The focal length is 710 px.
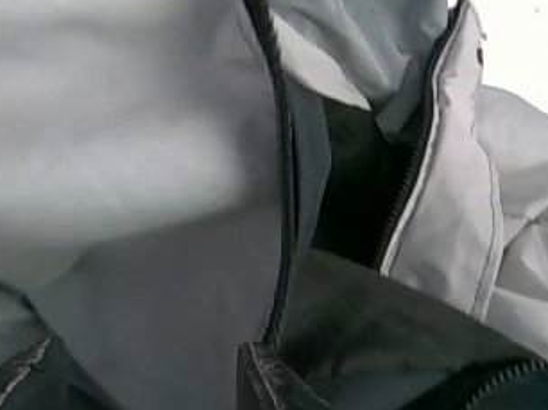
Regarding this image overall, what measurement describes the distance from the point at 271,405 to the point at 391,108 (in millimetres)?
314

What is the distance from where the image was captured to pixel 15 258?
7.78 inches

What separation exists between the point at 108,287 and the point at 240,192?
53 mm

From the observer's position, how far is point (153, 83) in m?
0.204

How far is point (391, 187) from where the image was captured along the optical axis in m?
0.383

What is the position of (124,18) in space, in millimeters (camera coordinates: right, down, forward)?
(-43, -53, 201)

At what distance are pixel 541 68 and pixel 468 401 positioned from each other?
0.402 meters

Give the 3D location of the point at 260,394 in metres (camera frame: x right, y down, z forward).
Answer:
(-0.002, 0.031, 0.114)

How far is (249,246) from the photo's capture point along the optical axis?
0.663ft

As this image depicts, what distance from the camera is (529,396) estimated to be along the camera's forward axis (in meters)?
0.283

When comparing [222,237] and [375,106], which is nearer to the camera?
[222,237]

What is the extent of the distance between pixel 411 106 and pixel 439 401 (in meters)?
0.191

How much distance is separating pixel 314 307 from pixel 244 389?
12.1cm

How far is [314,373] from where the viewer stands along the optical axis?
0.812ft

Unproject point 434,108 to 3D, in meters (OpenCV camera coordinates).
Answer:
(0.081, -0.049, 0.385)

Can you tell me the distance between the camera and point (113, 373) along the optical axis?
22.0 cm

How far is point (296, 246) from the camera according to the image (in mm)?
189

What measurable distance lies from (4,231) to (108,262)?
0.035 meters

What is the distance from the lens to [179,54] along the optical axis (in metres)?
0.205
